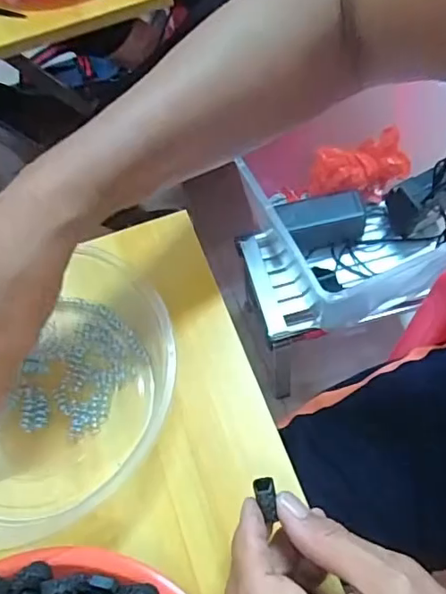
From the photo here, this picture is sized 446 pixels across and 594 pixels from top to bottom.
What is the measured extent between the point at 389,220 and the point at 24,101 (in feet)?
2.48

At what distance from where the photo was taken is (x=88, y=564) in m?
0.26

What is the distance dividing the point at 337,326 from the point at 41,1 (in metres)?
0.53

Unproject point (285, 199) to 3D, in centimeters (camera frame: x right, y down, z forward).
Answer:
(9.3, -14.2, 79.0)

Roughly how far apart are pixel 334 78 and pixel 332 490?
31.5 cm

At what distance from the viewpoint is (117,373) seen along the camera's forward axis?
13.36 inches

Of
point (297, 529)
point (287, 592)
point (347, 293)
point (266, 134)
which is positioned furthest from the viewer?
point (347, 293)

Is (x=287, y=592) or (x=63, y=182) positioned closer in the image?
(x=287, y=592)

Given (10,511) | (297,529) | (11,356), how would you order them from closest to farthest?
1. (297,529)
2. (11,356)
3. (10,511)

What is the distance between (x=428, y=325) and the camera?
0.47 meters

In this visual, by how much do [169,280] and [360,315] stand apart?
0.40 metres

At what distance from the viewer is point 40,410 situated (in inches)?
12.91

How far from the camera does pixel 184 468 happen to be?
309 mm

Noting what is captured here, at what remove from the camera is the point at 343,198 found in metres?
0.74

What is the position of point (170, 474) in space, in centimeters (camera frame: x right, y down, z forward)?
(-3.1, 10.7, 30.7)

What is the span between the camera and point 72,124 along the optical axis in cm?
112.6

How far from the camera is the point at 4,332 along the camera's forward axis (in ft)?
0.86

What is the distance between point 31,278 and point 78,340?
0.330 ft

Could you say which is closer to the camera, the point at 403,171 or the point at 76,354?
the point at 76,354

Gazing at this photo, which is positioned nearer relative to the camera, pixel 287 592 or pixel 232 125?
pixel 287 592

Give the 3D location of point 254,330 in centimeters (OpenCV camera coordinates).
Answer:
(5.9, 6.5, 96.9)

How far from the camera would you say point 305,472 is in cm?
44.7

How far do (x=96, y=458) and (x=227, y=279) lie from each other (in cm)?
64.7
